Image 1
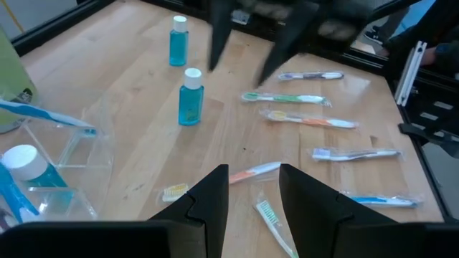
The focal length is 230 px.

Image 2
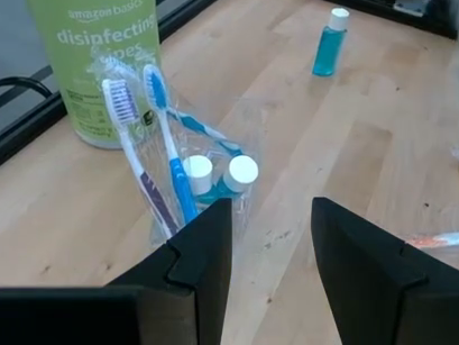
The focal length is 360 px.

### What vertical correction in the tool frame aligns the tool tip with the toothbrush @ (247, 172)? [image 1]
Down: 0.109 meters.

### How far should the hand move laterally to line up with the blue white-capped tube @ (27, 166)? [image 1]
Left: 0.170 meters.

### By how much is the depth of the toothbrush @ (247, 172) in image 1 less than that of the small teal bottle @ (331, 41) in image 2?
0.146 meters.

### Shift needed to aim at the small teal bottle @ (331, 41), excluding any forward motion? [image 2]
Right: 0.112 meters, up: 0.023 meters.

